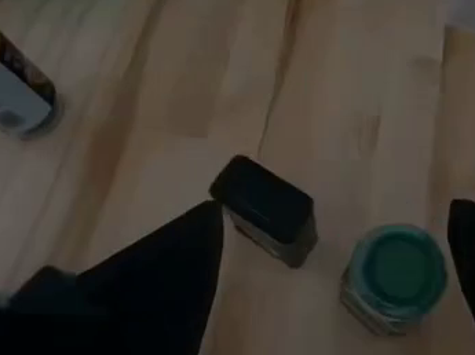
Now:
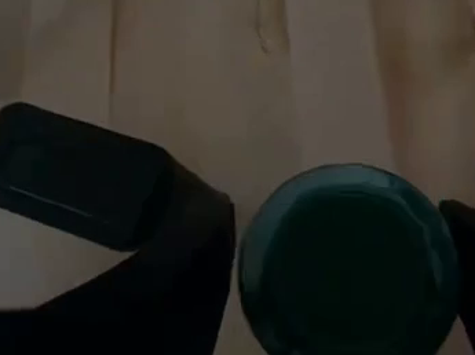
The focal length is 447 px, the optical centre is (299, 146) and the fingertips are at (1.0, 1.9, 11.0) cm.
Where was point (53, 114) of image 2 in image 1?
[259, 167]
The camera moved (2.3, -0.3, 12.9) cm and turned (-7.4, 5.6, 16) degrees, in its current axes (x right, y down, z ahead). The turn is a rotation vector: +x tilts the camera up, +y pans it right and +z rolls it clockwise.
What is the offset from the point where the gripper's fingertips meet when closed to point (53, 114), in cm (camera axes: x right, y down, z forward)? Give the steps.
Match in image 1: (259, 167)
Lens distortion: small
With the camera's turn undone = (259, 167) rotated by (7.4, -5.6, -16) degrees = (214, 126)
Shift in x = 214 - 53 = 161 px
Pixels from centre = 214 - 299 = -85 px
Depth = (focal length · move right - pixels from centre · move ahead) / shift = (447 · 2.3 - (-85) · 12.9) / 161 = (1028.1 - (-1096.5)) / 161 = 2124.6 / 161 = 13.2 cm
Right of the camera = (x - centre x) · depth / focal length = (53 - 299) · 13.2 / 447 = -7.3 cm
Down from the camera = (y - centre y) · depth / focal length = (114 - 146) · 13.2 / 447 = -0.9 cm
From the fingertips = (right, down, depth) - fingertips = (-7.3, -0.9, 13.2) - (1.0, 1.9, 11.0) = (-8.3, -2.8, 2.2) cm
Between the fingers? no
